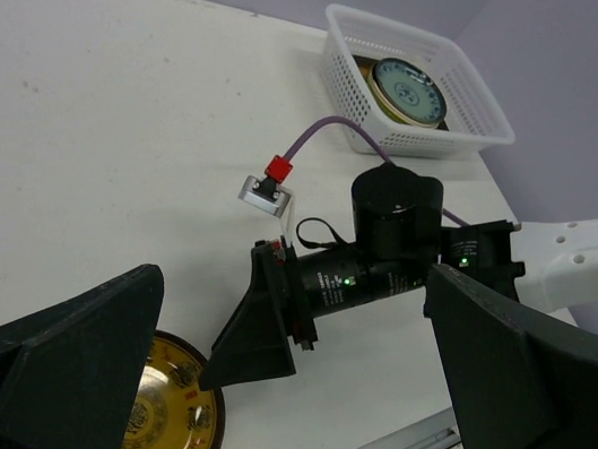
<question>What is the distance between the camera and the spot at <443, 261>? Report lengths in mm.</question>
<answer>Around 337 mm.</answer>
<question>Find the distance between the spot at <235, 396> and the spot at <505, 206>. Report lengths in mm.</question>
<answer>The distance is about 650 mm.</answer>
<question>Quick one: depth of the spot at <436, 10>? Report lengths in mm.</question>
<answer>Its depth is about 910 mm.</answer>
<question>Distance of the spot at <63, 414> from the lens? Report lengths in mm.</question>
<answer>Estimated at 93 mm.</answer>
